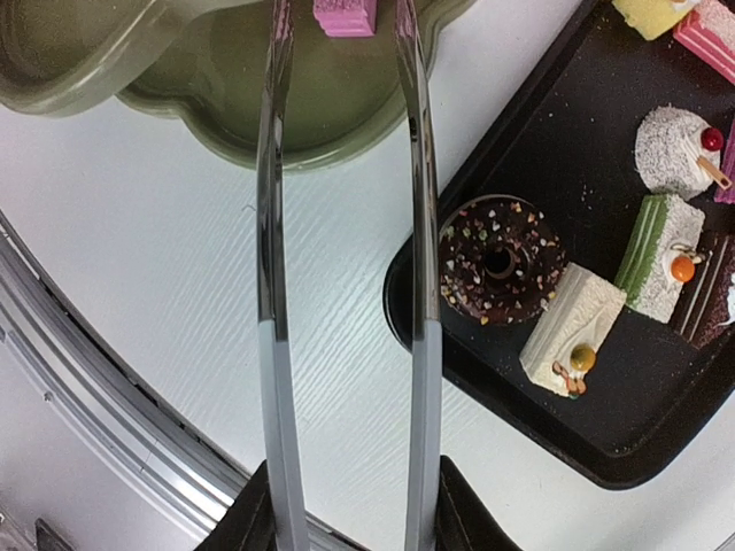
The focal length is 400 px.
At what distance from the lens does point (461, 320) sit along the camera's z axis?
0.22 m

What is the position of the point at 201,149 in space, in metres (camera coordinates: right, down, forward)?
(-0.102, -0.081, 0.232)

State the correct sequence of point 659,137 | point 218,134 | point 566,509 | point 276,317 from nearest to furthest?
1. point 276,317
2. point 659,137
3. point 218,134
4. point 566,509

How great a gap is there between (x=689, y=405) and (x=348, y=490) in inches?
10.10

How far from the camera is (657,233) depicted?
16.6 cm

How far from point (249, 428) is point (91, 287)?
173 mm

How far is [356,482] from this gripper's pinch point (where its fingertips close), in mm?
194

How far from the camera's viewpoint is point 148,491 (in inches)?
11.37

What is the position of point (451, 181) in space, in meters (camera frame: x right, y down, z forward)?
(0.045, -0.046, 0.187)

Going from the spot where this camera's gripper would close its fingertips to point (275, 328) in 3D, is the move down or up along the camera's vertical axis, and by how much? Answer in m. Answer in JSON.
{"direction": "up", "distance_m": 0.041}

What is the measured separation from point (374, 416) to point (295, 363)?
62mm

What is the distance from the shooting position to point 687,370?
7.93 inches

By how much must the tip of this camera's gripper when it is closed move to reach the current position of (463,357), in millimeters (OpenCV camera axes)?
(60, -5, 125)

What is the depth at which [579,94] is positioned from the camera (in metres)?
0.18

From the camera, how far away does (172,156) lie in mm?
236

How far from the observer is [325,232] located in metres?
0.23

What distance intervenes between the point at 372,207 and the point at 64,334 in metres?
0.29

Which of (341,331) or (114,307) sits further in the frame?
(114,307)

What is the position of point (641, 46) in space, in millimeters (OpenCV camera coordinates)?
(172, -140, 169)

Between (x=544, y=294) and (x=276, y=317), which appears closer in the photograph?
(x=276, y=317)

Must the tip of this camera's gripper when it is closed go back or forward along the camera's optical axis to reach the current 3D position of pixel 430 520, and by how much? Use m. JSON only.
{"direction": "back", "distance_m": 0.020}

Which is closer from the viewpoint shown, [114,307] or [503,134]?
[503,134]

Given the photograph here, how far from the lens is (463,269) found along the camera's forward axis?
0.19 meters

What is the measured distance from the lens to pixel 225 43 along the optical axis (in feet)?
0.69

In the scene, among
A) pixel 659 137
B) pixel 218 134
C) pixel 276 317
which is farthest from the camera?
pixel 218 134

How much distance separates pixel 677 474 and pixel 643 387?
0.346 ft

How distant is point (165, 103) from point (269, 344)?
0.21 metres
